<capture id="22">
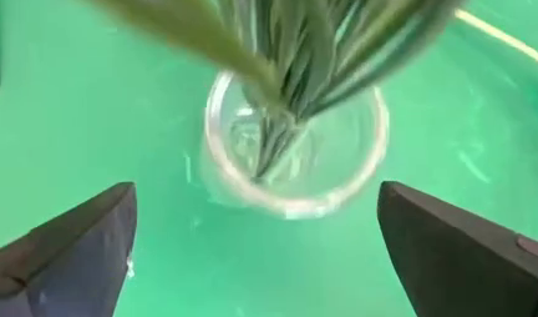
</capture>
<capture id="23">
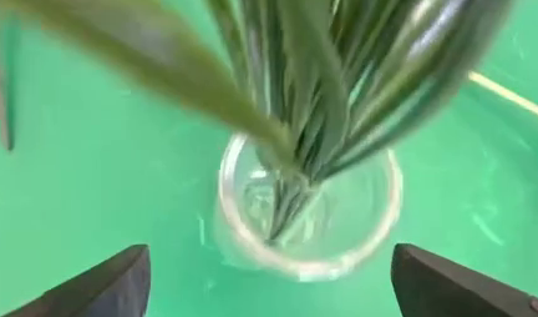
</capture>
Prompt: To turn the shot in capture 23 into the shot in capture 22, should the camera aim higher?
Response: no

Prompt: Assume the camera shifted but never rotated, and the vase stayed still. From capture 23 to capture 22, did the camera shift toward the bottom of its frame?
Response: yes

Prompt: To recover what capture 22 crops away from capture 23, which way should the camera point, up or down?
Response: up

